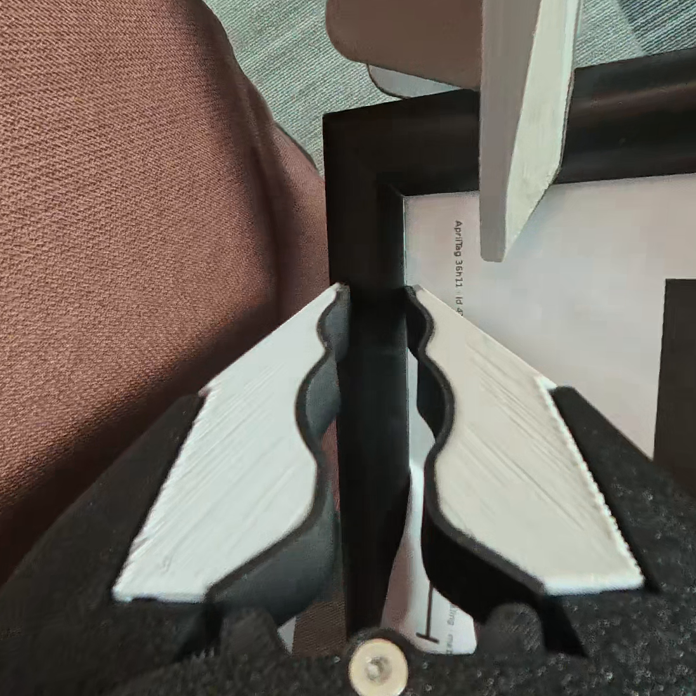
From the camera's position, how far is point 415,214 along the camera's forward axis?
14.2cm

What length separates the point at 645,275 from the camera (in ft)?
0.39

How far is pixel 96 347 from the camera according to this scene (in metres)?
0.12

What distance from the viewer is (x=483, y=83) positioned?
10.7cm

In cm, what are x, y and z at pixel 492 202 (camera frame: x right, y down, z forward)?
(3.4, -3.4, 11.7)

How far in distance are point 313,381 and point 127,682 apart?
55 millimetres

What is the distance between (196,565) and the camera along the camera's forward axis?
6.7cm

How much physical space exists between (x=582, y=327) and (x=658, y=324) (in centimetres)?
1.7

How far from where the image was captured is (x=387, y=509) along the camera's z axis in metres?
0.15

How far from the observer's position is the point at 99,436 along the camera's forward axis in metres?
0.12

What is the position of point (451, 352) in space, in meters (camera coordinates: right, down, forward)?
(0.022, 0.001, 0.106)

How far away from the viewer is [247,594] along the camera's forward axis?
0.07 m

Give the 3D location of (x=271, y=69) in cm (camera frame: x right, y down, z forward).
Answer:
(-16.1, -60.7, 112.3)

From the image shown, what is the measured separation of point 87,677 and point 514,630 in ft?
0.15

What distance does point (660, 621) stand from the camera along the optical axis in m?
0.06
